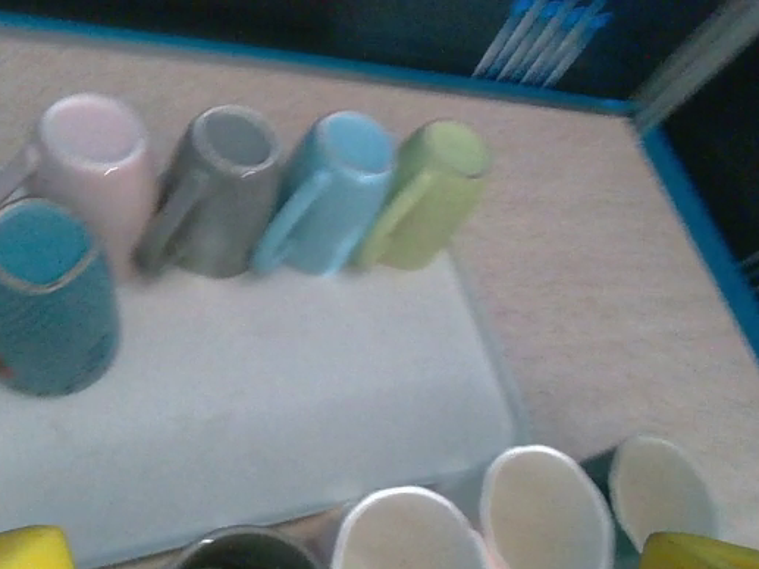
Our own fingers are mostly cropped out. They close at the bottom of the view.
> Which is closer to the gripper's jaws: the dark green mug near 649,483, or the blue mug near 40,316? Tell me briefly.
the blue mug
> Work out how the tool tip must move in its own frame to touch the task mug near 444,160. Answer in a sentence.
The fingertips need to go 63 millimetres right, 9 millimetres up and 357 millimetres forward.
